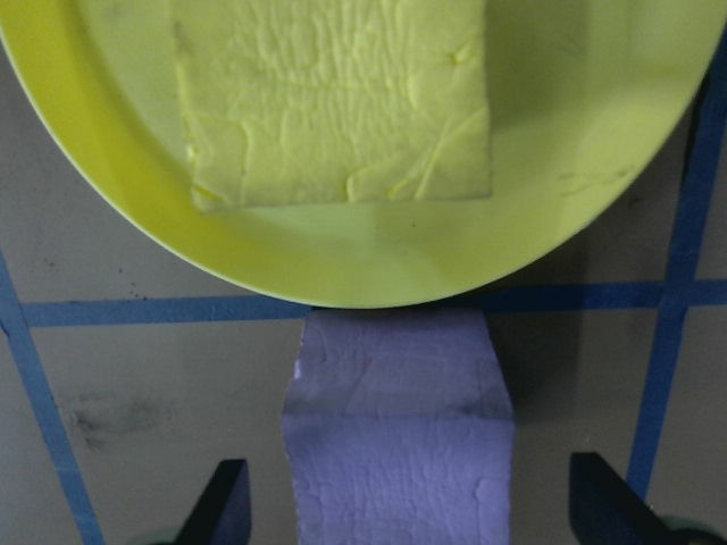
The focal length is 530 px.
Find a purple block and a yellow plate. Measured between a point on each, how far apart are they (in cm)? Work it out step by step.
Purple block: pixel (400, 428), depth ≈ 14.1 cm
Yellow plate: pixel (594, 78), depth ≈ 15.2 cm
Difference across the image ≈ 11.3 cm
Depth difference = 15.2 − 14.1 = 1.1 cm
Straight-line distance = √(difference across the image² + depth difference²) = √(11.3² + 1.1²) = 11.4 cm
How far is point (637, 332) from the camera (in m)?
0.191
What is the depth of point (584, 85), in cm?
15.3
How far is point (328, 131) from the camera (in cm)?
10.6
